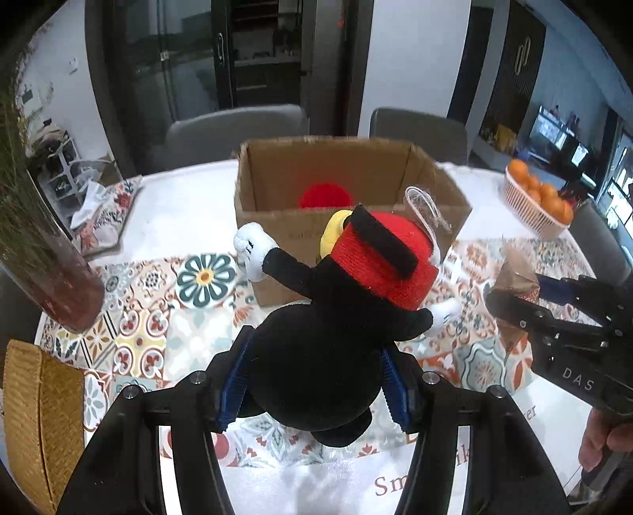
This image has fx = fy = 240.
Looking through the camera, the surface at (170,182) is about 47.7 cm away.
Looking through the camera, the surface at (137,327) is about 27.1 cm away.
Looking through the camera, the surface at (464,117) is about 208.6 cm away.
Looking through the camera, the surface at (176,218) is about 39.9 cm away.
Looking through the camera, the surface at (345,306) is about 8.4 cm away.
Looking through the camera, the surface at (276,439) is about 21.0 cm away.
